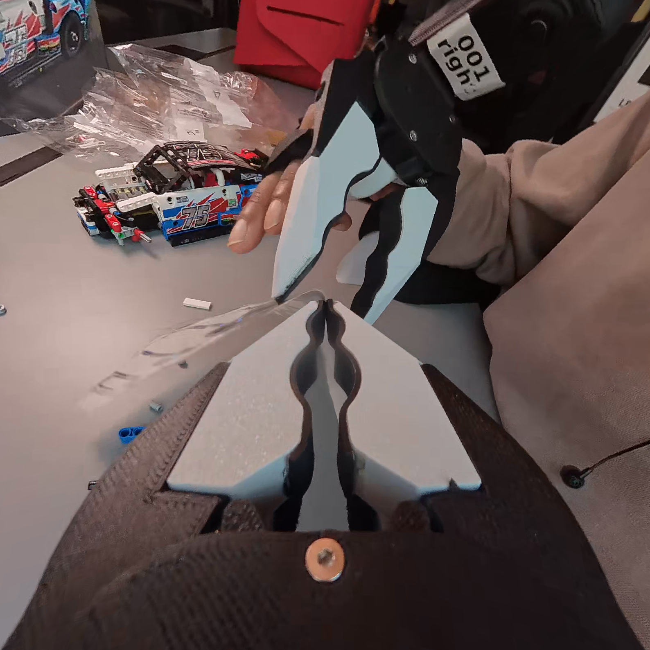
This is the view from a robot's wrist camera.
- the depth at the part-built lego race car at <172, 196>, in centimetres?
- 35.6 centimetres
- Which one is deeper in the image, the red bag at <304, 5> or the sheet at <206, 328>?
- The red bag
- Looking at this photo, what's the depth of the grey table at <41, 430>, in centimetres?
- 21.1 centimetres
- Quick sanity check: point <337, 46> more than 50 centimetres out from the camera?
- Yes
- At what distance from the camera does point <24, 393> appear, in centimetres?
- 22.6 centimetres
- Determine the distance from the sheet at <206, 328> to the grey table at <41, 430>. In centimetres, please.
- 13.1 centimetres
